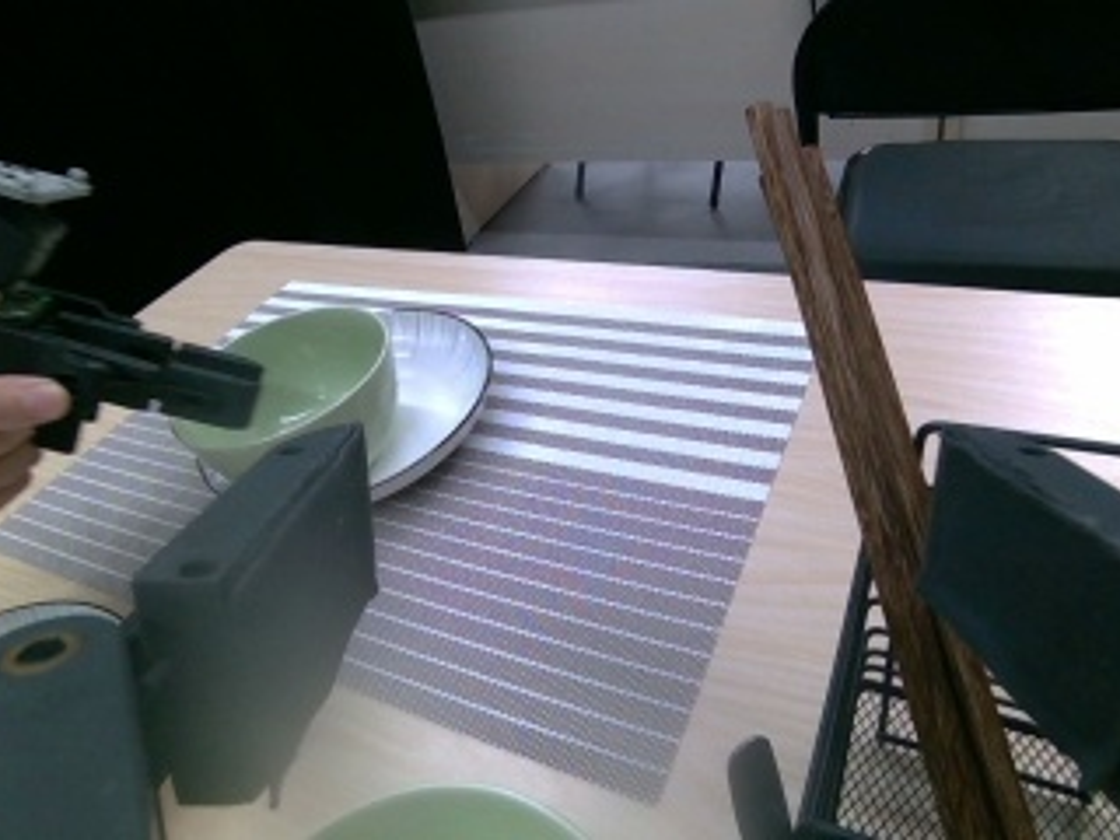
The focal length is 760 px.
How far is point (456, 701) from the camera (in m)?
0.321
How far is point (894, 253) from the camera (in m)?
0.908
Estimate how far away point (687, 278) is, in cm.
53.5
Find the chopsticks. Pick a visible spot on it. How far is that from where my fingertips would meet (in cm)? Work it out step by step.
Where the fingertips would meet: at (640, 461), depth ≈ 11.2 cm
Chopsticks: at (869, 456), depth ≈ 17.8 cm
Forward = object depth - fingertip depth = 17.8 - 11.2 = 6.6 cm
Right of the fingertips ≈ 5.9 cm
Down from the fingertips ≈ 0.3 cm
Straight-line distance = sqrt(forward^2 + right^2 + down^2) = sqrt(6.6^2 + 5.9^2 + 0.3^2) = 8.9 cm
